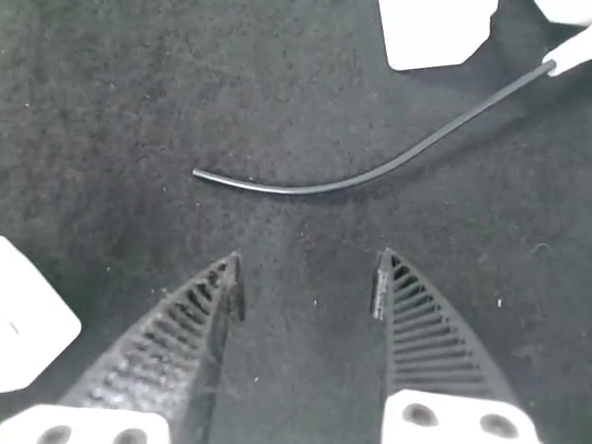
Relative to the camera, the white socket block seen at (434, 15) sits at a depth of 15.1 centimeters.
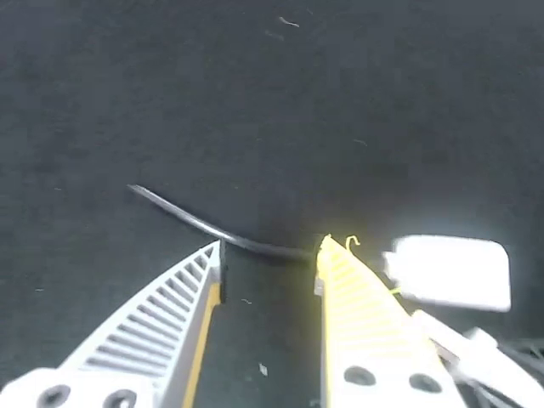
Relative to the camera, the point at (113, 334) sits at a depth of 8.6 centimeters.
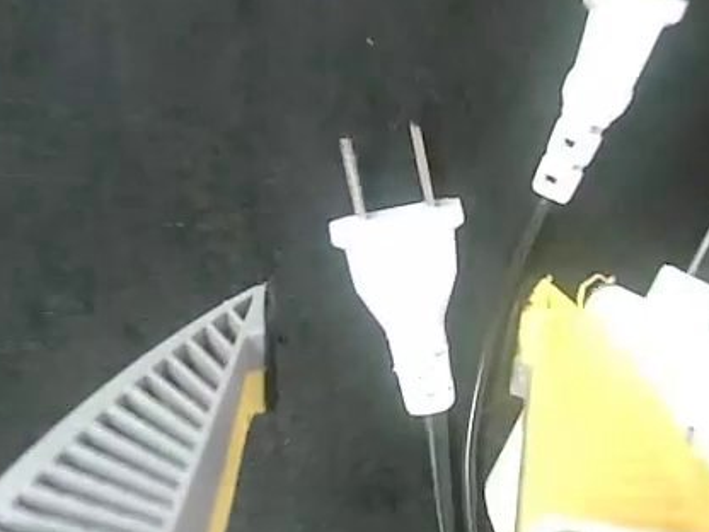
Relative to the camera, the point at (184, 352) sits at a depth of 11.1 centimeters.
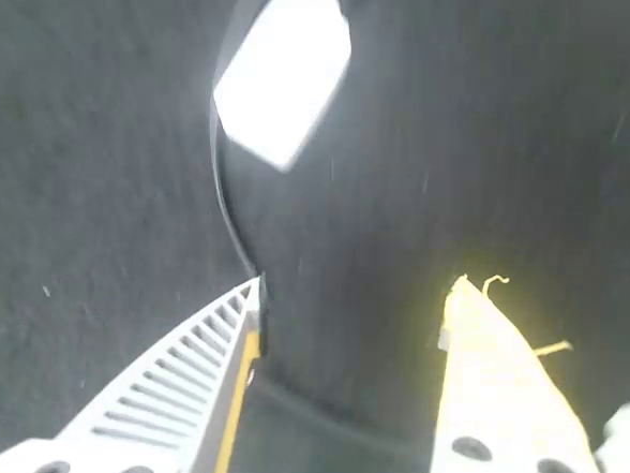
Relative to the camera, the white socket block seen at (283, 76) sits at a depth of 16.4 centimeters.
